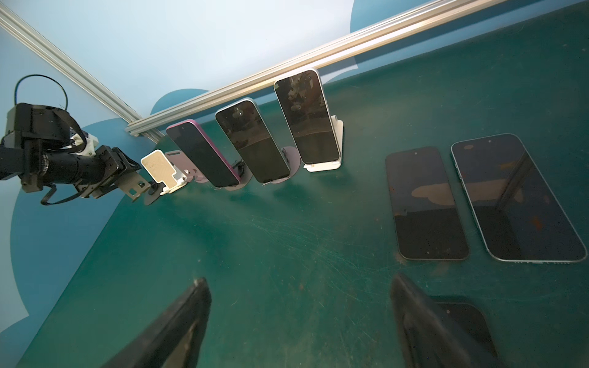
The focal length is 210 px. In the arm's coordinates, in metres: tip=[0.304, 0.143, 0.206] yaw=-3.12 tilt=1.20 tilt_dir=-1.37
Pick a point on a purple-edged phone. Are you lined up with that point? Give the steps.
Purple-edged phone: at (187, 133)
Where the gripper would land if lowered straight down: (367, 326)
Gap right in the picture ≈ -0.214 m
Gap up in the picture ≈ 0.244 m
Picture right, in the arm's axes = (cos(yaw), sin(yaw)) = (cos(-3.12), sin(-3.12)) = (-1.000, -0.022)
Picture up, in the arm's axes = (-sin(yaw), cos(yaw)) = (0.022, -1.000)
Move = gap right × picture right + gap up × picture up = -0.214 × (-1.000, -0.022) + 0.244 × (0.022, -1.000) = (0.219, -0.239) m
Target = tip + move = (0.304, 0.143) + (0.219, -0.239) = (0.523, -0.096) m
Length of the move = √(0.219² + (-0.239)²) = 0.324 m
Lined up (within 0.02 m)? 0.324 ≥ 0.02, so no
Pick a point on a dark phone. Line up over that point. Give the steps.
Dark phone: at (430, 234)
Where the gripper would land if lowered straight down: (367, 326)
Gap right in the picture ≈ 0.094 m
Gap up in the picture ≈ 0.080 m
Picture right, in the arm's axes = (cos(yaw), sin(yaw)) = (cos(-3.12), sin(-3.12)) = (-1.000, -0.022)
Picture up, in the arm's axes = (-sin(yaw), cos(yaw)) = (0.022, -1.000)
Move = gap right × picture right + gap up × picture up = 0.094 × (-1.000, -0.022) + 0.080 × (0.022, -1.000) = (-0.092, -0.082) m
Target = tip + move = (0.304, 0.143) + (-0.092, -0.082) = (0.212, 0.061) m
Length of the move = √((-0.092)² + (-0.082)²) = 0.123 m
Lined up to begin with (within 0.02 m)? 0.123 ≥ 0.02, so no
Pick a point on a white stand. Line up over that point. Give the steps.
White stand: at (332, 165)
Where the gripper would land if lowered straight down: (367, 326)
Gap right in the picture ≈ -0.008 m
Gap up in the picture ≈ 0.213 m
Picture right, in the arm's axes = (cos(yaw), sin(yaw)) = (cos(-3.12), sin(-3.12)) = (-1.000, -0.022)
Picture up, in the arm's axes = (-sin(yaw), cos(yaw)) = (0.022, -1.000)
Move = gap right × picture right + gap up × picture up = -0.008 × (-1.000, -0.022) + 0.213 × (0.022, -1.000) = (0.013, -0.213) m
Target = tip + move = (0.304, 0.143) + (0.013, -0.213) = (0.317, -0.070) m
Length of the move = √(0.013² + (-0.213)²) = 0.213 m
Lined up to begin with (within 0.02 m)? 0.213 ≥ 0.02, so no
